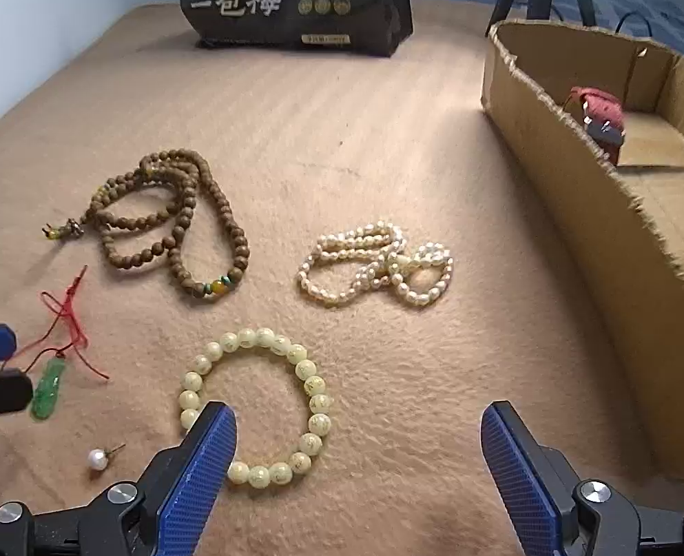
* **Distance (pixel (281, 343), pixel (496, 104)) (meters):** 0.184
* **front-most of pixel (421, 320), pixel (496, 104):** pixel (421, 320)
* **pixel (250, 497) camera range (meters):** 0.128
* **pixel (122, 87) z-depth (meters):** 0.358
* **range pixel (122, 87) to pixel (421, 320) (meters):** 0.383
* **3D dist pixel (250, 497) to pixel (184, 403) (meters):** 0.044
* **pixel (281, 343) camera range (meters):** 0.158
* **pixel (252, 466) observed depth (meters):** 0.134
